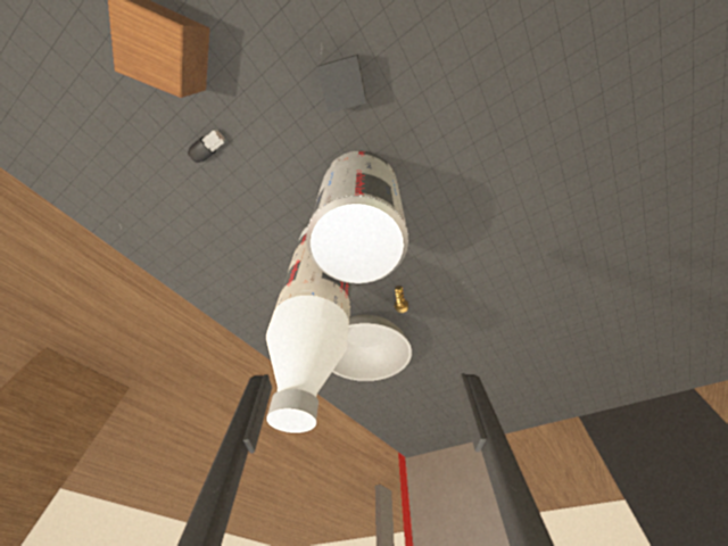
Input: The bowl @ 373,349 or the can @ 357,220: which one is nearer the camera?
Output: can
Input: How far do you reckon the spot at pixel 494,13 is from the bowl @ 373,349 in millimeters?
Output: 392
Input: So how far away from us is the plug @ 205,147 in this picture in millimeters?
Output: 265
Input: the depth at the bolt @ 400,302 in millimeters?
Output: 379
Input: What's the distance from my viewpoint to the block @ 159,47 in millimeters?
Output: 197
